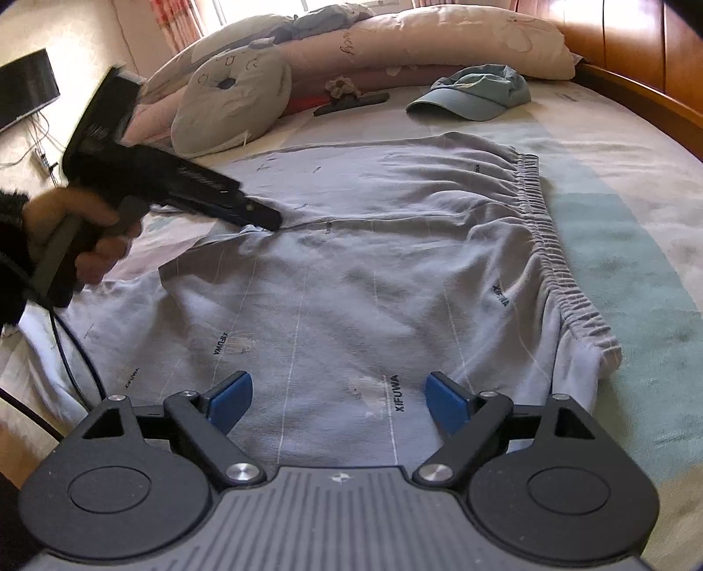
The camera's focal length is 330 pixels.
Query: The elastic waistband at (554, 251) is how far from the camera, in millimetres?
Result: 173
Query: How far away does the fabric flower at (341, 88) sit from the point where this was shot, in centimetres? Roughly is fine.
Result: 59
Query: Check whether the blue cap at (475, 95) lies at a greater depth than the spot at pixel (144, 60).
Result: no
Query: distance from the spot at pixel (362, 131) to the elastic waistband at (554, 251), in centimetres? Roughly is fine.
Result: 37
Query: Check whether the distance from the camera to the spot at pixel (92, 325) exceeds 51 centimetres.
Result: no
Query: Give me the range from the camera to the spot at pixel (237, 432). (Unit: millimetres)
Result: 156
